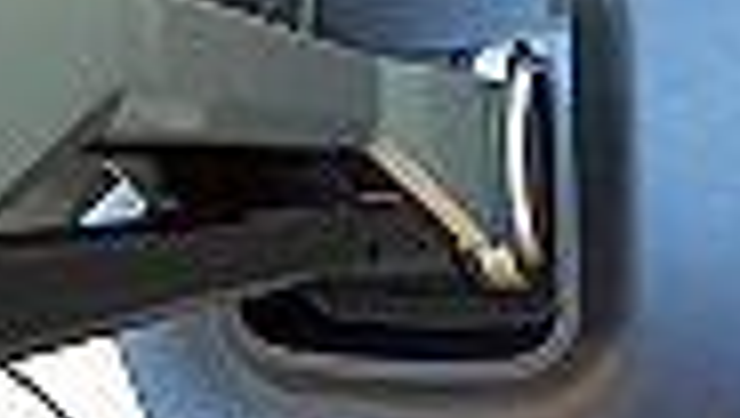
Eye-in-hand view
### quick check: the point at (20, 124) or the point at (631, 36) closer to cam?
point at (20, 124)

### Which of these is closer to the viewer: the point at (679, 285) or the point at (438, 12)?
point at (679, 285)

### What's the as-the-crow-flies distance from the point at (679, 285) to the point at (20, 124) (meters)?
0.306

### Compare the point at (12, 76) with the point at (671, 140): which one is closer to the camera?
point at (12, 76)

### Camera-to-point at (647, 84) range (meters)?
0.355

